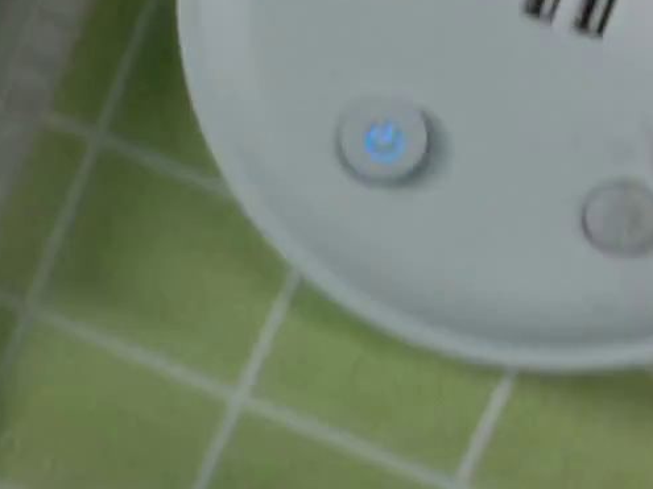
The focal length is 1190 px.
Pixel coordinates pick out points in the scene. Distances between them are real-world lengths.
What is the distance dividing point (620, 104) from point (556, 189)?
0.68 inches

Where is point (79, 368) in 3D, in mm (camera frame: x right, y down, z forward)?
(-51, 25, 245)

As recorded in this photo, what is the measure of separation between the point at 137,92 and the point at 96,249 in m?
0.032

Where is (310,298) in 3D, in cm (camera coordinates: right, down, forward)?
(-0.3, 1.1, 24.1)

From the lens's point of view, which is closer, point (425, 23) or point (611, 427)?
point (425, 23)

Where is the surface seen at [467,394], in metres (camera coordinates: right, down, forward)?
(0.028, 0.030, 0.239)

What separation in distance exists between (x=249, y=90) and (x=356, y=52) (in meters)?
0.019

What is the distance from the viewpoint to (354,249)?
0.209m

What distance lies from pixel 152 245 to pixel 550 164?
0.084 metres

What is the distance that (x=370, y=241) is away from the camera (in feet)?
0.683

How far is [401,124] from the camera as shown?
8.02 inches

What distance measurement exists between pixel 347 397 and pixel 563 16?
3.37 inches

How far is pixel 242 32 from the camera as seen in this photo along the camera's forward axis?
0.209 m

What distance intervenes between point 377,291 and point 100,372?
0.067m

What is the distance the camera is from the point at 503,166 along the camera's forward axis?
0.205m

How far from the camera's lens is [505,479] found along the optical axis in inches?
9.39

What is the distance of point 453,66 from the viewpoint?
0.673 feet

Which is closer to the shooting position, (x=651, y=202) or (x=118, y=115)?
(x=651, y=202)

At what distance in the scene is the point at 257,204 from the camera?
213mm

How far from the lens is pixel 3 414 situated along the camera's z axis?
24.6cm

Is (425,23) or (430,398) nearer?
(425,23)
